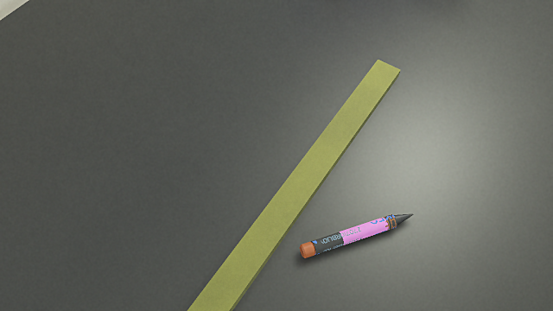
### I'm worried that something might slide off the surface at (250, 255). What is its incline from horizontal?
0°

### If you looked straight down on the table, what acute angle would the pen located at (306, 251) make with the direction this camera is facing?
65°

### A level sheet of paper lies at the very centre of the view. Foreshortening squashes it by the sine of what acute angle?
54°

